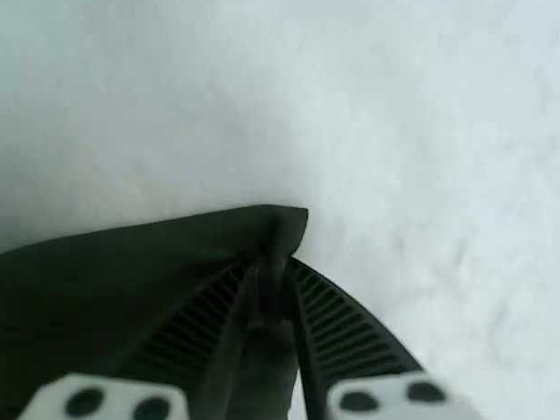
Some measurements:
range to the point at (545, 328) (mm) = 120
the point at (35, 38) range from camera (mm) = 112
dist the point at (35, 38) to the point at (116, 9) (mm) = 24
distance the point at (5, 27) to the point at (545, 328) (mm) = 174
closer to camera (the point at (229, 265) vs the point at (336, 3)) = point at (336, 3)
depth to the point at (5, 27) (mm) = 112
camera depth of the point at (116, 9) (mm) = 109
